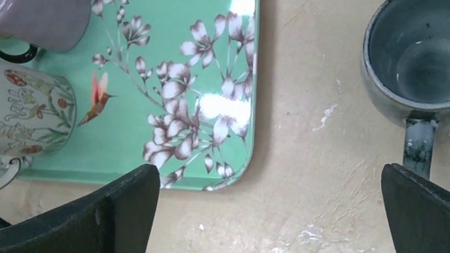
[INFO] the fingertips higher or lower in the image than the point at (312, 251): higher
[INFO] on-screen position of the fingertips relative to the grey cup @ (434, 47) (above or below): below
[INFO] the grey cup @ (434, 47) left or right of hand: right
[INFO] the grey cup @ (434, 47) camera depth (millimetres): 291
